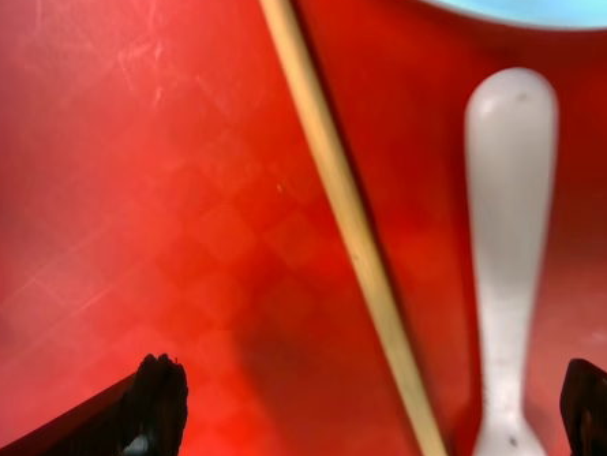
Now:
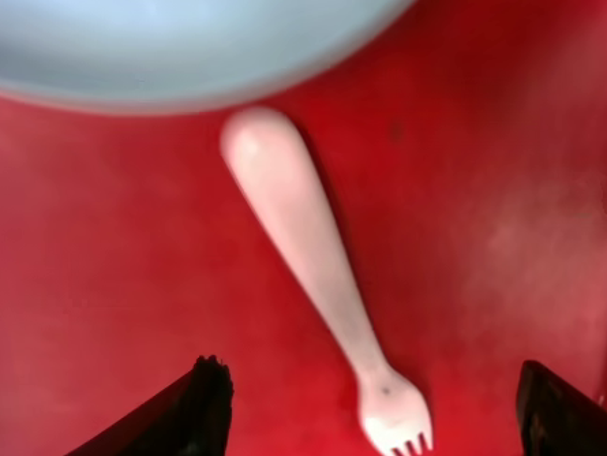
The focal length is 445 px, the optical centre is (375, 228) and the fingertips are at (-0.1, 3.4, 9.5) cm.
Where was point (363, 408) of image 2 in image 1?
[476, 450]
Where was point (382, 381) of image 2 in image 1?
[511, 429]
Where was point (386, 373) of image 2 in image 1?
[518, 423]
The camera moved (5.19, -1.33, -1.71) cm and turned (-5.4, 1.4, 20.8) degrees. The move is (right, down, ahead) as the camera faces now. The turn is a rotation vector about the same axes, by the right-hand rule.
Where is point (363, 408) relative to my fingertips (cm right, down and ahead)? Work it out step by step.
Same point in image 1: (476, 450)
Lens distortion: small
With the camera's turn undone = (476, 450) rotated by (5.4, -1.4, -20.8) degrees = (523, 354)
Disparity in x = 523 − 363 = 160 px
Pixels from centre = 523 − 375 = 148 px
Depth = (focal length × move right − pixels from centre × move ahead) / disparity = (445 × 5.19 − 148 × (-1.71)) / 160 = (2309.55 − (-253.08)) / 160 = 2562.63 / 160 = 16.0 cm
Right of the camera = (x − centre x) × depth / focal length = (363 − 375) × 16.0 / 445 = -0.4 cm
Down from the camera = (y − centre y) × depth / focal length = (408 − 228) × 16.0 / 445 = 6.5 cm
From the fingertips = (right, down, depth) − fingertips = (-0.4, 6.5, 16.0) − (-0.1, 3.4, 9.5) = (-0.3, 3.1, 6.5) cm
Would closing now pinch that exact spot? no
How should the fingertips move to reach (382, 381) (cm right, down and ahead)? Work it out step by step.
Same point in image 1: (511, 429)
Lens distortion: small
With the camera's turn undone = (511, 429) rotated by (5.4, -1.4, -20.8) degrees = (548, 324)
Disparity in x = 548 − 382 = 166 px
Pixels from centre = 548 − 375 = 173 px
Depth = (focal length × move right − pixels from centre × move ahead) / disparity = (445 × 5.19 − 173 × (-1.71)) / 166 = (2309.55 − (-295.83)) / 166 = 2605.38 / 166 = 15.7 cm
Right of the camera = (x − centre x) × depth / focal length = (382 − 375) × 15.7 / 445 = 0.2 cm
Down from the camera = (y − centre y) × depth / focal length = (381 − 228) × 15.7 / 445 = 5.4 cm
From the fingertips = (right, down, depth) − fingertips = (0.2, 5.4, 15.7) − (-0.1, 3.4, 9.5) = (0.3, 2.0, 6.2) cm
Would closing now pinch that exact spot? no
